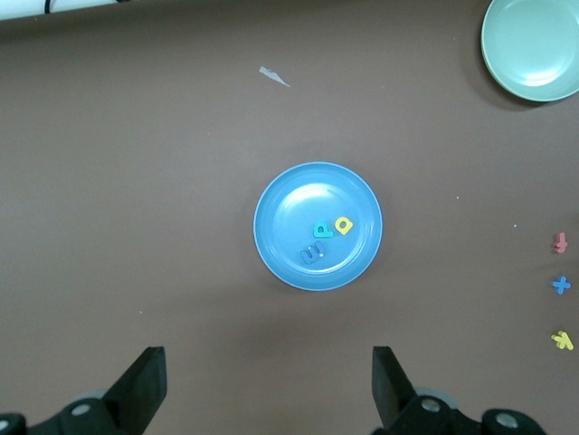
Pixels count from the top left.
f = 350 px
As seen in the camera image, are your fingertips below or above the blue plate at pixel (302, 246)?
below
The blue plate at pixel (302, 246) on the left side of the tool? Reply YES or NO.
NO
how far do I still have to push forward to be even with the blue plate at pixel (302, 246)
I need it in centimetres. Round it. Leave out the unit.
39
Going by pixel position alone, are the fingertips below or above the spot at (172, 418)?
above
